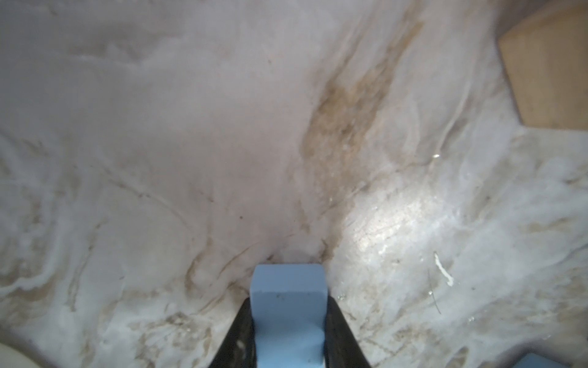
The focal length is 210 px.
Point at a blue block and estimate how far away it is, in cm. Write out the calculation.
Location: (288, 292)
Edges: (252, 316), (325, 316)
Apparent size = 325 - 252 = 73 px
Actual size: about 2.7 cm
Distance from the camera = focal length * actual size / apparent size = 210 * 2.7 / 73 = 7.8 cm
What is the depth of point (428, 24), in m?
0.060
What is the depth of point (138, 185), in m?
0.079
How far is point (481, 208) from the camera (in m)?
0.078
